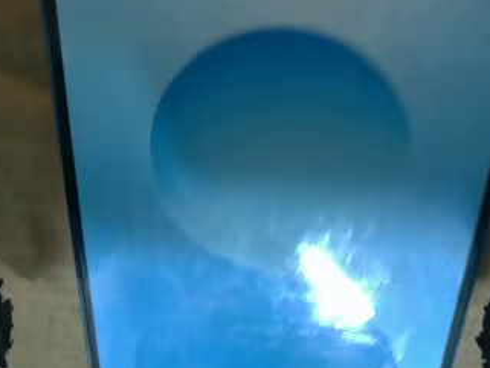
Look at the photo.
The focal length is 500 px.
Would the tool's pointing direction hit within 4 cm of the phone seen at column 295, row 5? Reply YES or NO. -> NO
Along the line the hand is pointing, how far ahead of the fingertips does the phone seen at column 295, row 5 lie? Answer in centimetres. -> 0.6 cm
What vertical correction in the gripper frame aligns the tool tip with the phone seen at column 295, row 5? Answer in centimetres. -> up by 5.7 cm
